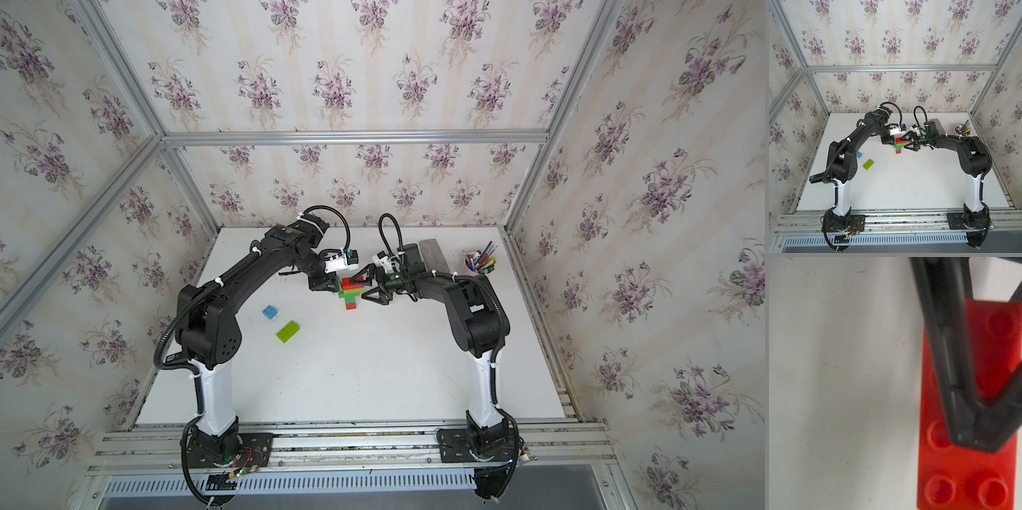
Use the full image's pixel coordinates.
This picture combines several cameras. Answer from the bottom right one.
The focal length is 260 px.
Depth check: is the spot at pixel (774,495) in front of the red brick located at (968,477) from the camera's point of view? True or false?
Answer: False
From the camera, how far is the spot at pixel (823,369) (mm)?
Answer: Close to 244 mm.
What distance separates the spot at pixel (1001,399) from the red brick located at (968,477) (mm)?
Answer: It's about 29 mm.
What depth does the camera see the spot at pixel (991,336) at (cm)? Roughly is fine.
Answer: That's 8 cm.
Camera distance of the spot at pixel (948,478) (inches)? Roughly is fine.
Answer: It's 3 in away.
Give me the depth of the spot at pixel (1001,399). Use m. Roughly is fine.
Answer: 0.07 m or so.
